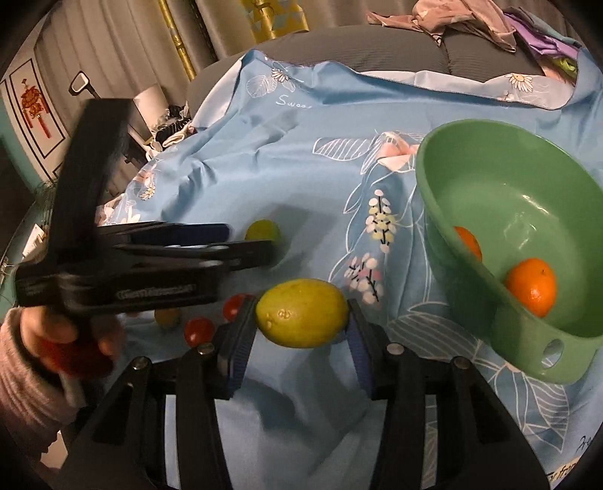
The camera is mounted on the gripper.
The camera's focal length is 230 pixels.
(1) Would the green bowl seen at 495,179 appear on the left or right if this photo were shown mirrored?
Solution: Left.
(2) If this photo were mirrored left to right, would the part of the green bowl seen at 495,179 end up on the right half?
Solution: No.
